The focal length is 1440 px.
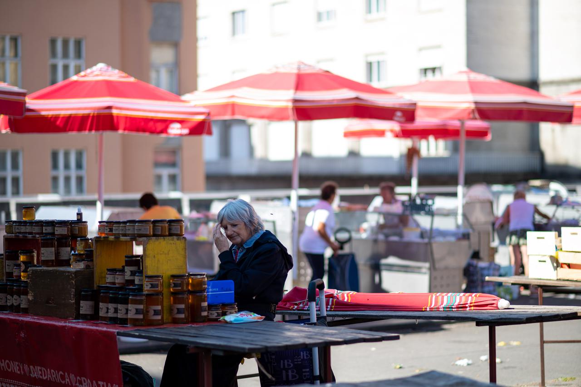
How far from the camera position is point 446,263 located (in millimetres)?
20542

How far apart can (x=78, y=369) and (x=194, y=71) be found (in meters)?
36.8

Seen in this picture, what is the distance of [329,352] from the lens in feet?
28.3

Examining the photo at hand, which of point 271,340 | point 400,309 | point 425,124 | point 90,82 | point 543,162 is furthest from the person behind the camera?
point 543,162

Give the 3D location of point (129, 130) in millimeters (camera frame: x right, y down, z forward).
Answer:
(-1841, -717, 16433)

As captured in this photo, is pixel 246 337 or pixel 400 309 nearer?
pixel 246 337

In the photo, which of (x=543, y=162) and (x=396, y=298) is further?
(x=543, y=162)

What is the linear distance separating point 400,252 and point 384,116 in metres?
2.47

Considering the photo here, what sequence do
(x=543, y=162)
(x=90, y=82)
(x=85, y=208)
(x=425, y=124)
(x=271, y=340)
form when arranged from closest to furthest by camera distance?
(x=271, y=340)
(x=90, y=82)
(x=85, y=208)
(x=425, y=124)
(x=543, y=162)

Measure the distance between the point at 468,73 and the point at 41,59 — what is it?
19604 millimetres

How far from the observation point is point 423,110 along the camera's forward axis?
21373 millimetres

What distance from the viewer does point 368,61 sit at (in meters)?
73.8

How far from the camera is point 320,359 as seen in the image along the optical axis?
9537 millimetres

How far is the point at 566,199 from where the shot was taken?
26.7 meters

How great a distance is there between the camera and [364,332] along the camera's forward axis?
8100 millimetres

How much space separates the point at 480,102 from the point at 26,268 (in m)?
12.2

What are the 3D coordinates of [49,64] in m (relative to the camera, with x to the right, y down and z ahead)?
(-6.75, -3.61, 40.20)

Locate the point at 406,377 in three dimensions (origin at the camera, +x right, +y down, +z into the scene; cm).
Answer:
(55, 88, 685)

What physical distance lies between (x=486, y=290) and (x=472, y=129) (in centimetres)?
1038

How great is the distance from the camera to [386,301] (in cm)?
1050

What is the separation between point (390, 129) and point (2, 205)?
899 centimetres

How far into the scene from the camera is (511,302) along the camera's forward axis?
73.2 feet

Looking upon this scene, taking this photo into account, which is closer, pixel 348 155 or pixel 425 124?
pixel 425 124
